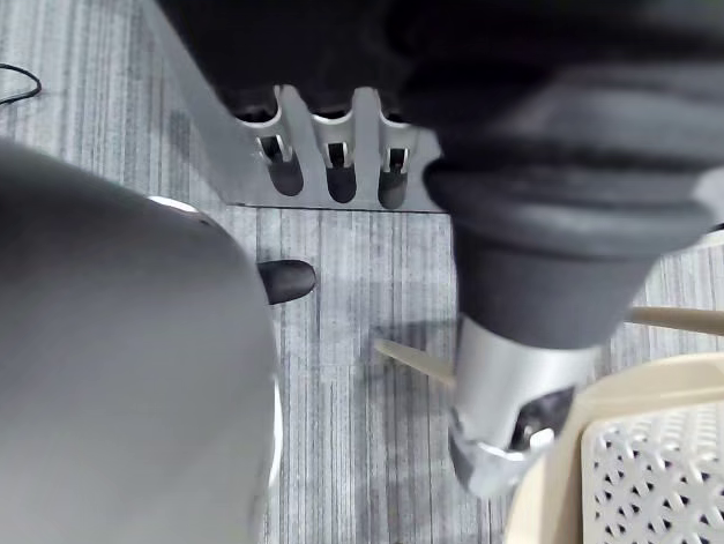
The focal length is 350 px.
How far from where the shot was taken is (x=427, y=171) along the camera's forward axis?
64 millimetres

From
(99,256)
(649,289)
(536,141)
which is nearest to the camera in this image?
(536,141)

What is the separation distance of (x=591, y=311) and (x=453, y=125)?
0.040 metres

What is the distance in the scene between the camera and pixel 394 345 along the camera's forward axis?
0.593 m

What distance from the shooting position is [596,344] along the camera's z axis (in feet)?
0.221

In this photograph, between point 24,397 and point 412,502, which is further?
point 412,502

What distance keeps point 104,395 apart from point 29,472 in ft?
0.096

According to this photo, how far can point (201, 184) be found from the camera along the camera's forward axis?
1.879ft

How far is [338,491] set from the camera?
57.5cm

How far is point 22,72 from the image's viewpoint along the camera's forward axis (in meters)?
0.542

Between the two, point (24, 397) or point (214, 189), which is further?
point (214, 189)

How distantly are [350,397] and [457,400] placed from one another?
1.775 feet

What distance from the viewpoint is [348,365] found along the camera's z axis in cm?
59.4

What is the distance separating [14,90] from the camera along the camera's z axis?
53.6cm

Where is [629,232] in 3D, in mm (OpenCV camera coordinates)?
(39, -6, 50)

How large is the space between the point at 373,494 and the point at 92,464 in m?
0.581

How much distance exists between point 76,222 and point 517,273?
153 millimetres

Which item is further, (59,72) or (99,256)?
(59,72)

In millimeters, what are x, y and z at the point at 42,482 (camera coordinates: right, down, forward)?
(-90, 59, 98)

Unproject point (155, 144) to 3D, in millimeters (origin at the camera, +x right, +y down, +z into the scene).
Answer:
(-322, -197, 565)

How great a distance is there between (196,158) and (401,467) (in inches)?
24.43

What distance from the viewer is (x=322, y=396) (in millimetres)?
582

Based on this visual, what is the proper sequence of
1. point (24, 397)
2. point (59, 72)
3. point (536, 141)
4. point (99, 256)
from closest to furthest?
point (536, 141)
point (24, 397)
point (99, 256)
point (59, 72)
